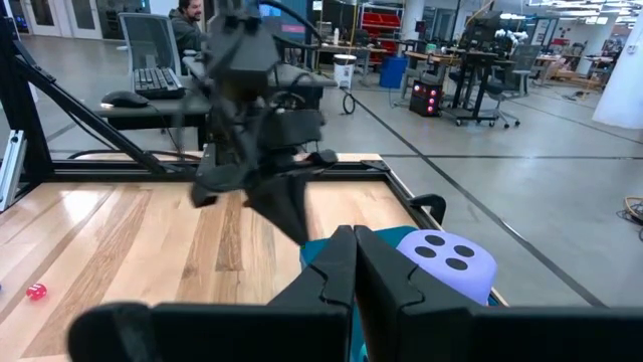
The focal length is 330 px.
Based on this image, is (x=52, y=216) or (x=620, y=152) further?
(x=620, y=152)

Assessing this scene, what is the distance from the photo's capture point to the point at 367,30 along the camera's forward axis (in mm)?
5161

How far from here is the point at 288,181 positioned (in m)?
0.35

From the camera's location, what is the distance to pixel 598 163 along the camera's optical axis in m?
3.63

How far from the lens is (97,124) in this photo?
619 millimetres

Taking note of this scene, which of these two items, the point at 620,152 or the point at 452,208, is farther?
the point at 620,152

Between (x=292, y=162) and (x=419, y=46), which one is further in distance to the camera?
(x=419, y=46)

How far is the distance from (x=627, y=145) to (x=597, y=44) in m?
1.78

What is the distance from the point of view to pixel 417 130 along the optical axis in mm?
4194

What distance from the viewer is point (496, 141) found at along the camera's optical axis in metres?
4.06

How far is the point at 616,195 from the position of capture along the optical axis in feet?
9.48

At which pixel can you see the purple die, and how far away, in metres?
(448, 262), 0.266 metres

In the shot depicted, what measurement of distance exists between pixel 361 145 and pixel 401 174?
74.1cm

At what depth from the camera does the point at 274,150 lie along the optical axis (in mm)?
341

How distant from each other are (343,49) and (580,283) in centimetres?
427.8

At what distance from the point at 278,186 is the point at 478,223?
225.4cm

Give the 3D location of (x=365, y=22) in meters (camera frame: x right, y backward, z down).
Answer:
(0.677, -5.126, -2.514)

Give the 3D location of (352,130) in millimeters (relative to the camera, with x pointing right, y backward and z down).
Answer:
(363, -3978, -631)
